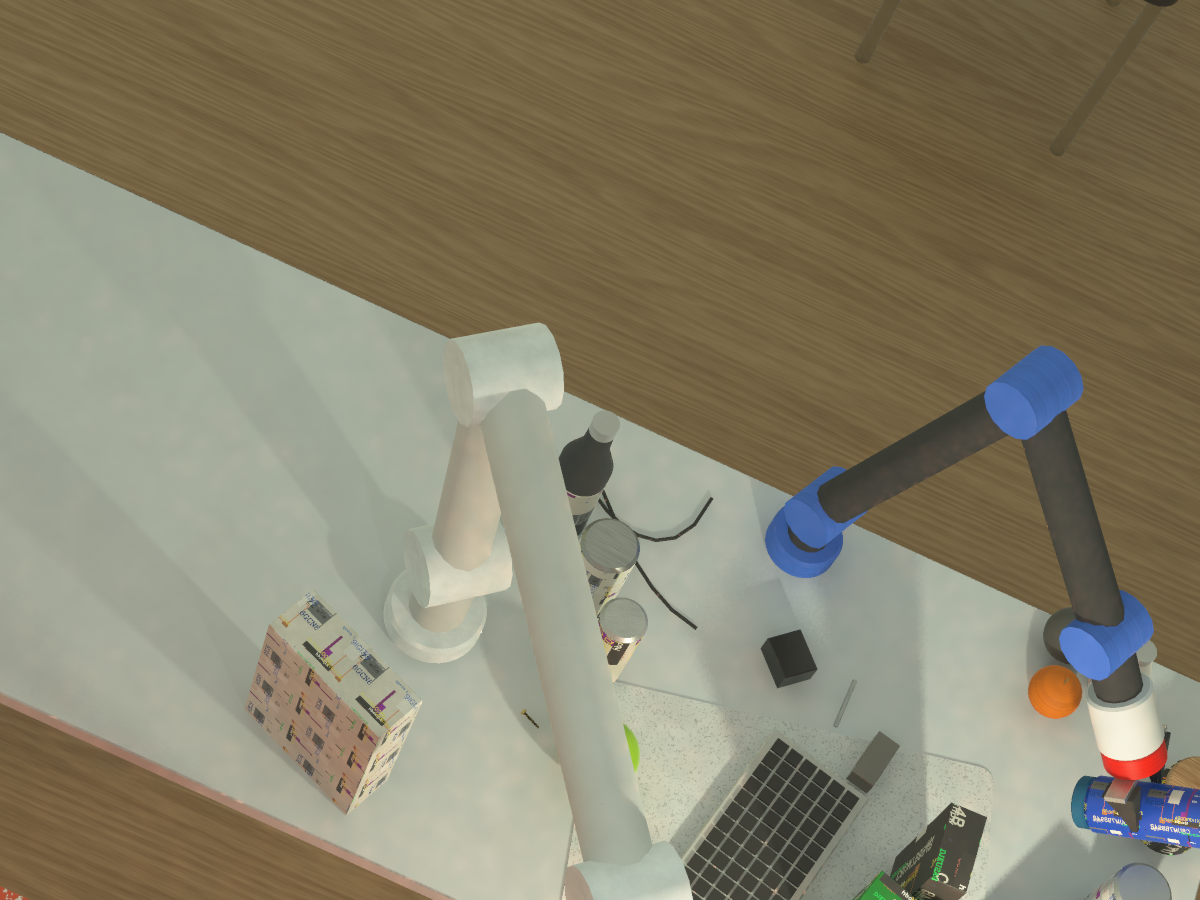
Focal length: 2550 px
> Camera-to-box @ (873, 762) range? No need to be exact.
Approximately 2.8m.
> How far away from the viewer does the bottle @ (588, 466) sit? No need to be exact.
Approximately 2.7m.
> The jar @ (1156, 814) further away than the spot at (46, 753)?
No.
